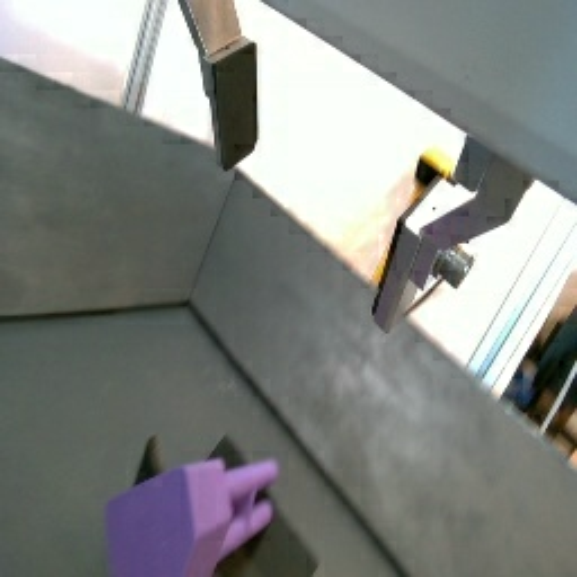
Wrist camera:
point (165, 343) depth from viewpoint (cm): 45.8
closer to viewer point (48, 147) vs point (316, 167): point (48, 147)
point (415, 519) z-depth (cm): 39.3
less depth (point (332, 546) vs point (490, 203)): point (490, 203)
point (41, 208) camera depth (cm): 38.2
